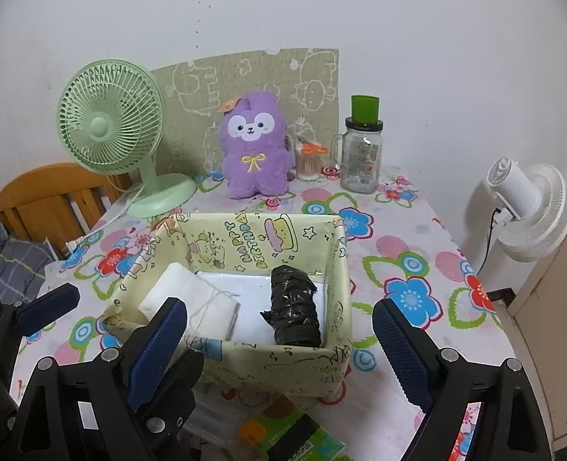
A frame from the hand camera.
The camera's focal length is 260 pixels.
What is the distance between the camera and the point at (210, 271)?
314 mm, roughly.
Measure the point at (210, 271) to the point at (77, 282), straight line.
Roughly 254 mm.
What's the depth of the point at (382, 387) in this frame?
196 mm.
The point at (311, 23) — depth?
Somewhere near 397 mm.
